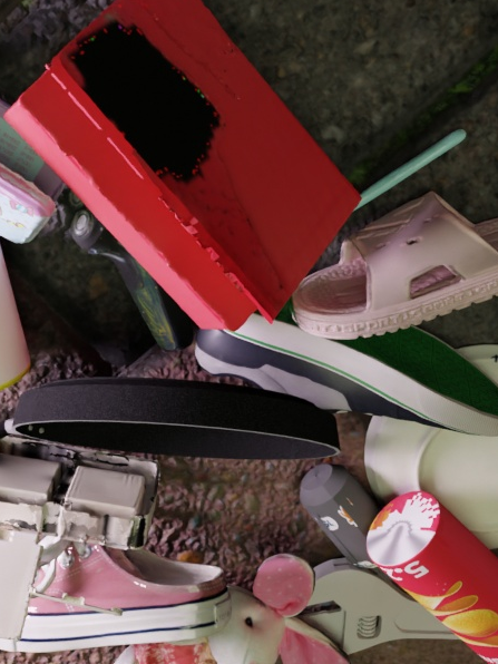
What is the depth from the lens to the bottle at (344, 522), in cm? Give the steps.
Edge pixels: (301, 479), (373, 566)
Physical span parallel to the image plane ≈ 9.0 cm
Span in the image = √((373 - 301)² + (566 - 479)²) = 113 px
Focal length ≈ 1020 px
Distance = focal length · physical span / span in the image = 1020 · 9.0 / 113 = 81.2 cm
